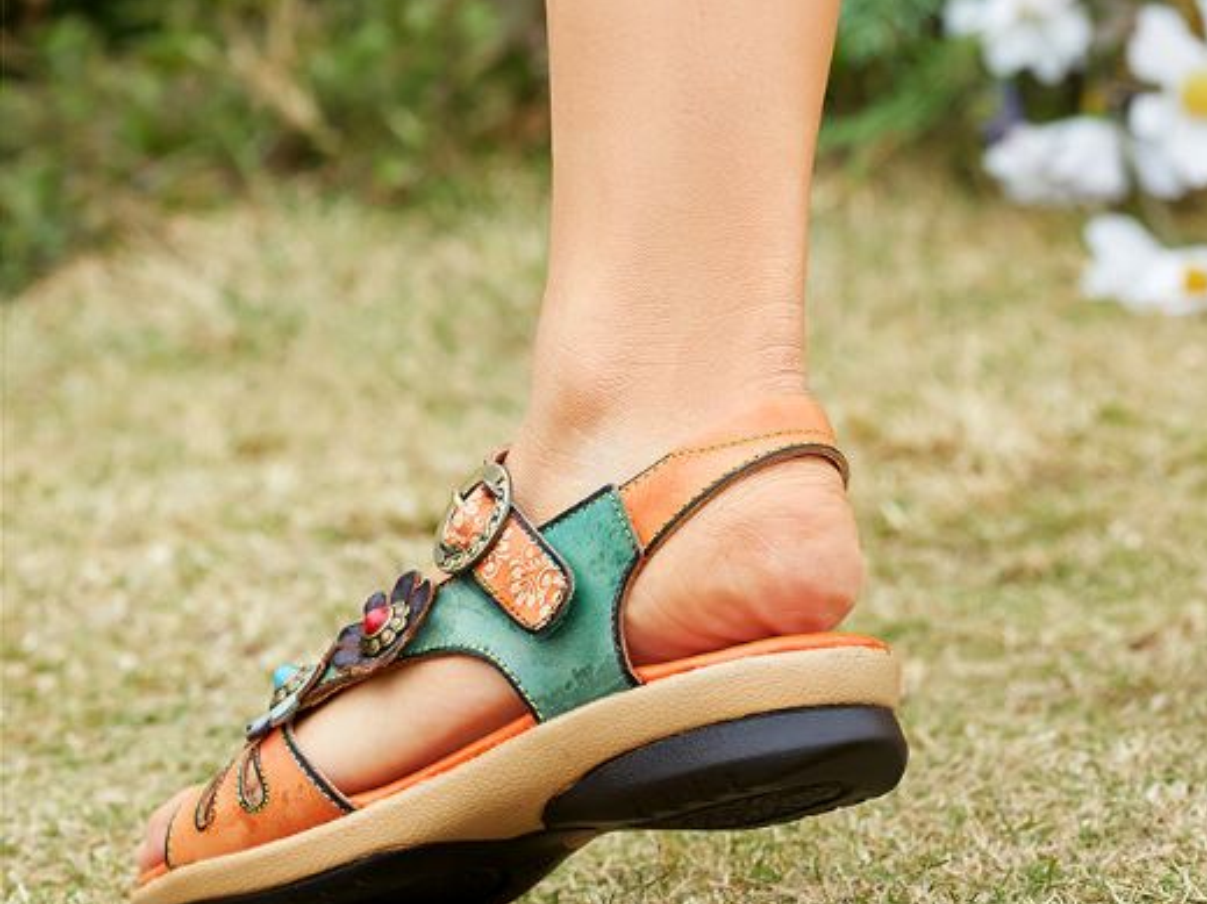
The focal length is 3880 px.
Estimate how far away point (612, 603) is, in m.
1.04
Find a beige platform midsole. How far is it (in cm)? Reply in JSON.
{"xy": [543, 765], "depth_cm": 103.5}
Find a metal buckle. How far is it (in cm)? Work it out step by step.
Position in the image: (487, 531)
Edge pixels: (447, 572), (503, 468)
Span in pixels = sqrt((503 - 447)**2 + (572 - 468)**2) = 118 px
Real span ~ 3.3 cm
Depth = focal length * real span / span in pixels = 3880 * 3.3 / 118 = 108.5 cm
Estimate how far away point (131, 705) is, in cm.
137.0
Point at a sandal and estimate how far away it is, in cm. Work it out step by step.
Position in the image: (543, 756)
Edge pixels: (138, 874), (863, 637)
Span in pixels = sqrt((863 - 138)**2 + (874 - 637)**2) = 763 px
Real span ~ 20.6 cm
Depth = focal length * real span / span in pixels = 3880 * 20.6 / 763 = 104.8 cm
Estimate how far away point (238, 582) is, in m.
1.51
